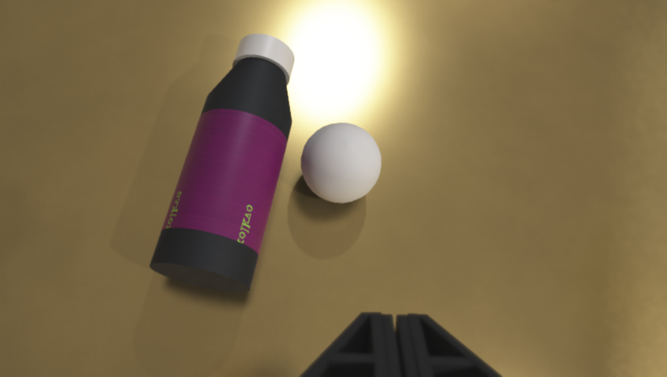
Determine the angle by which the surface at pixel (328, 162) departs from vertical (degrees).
53 deg
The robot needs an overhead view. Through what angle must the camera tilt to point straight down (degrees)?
24 deg
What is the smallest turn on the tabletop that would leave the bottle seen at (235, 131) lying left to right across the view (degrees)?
79 deg
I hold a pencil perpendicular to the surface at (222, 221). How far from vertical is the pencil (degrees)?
12 deg
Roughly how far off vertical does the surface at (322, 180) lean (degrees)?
27 deg
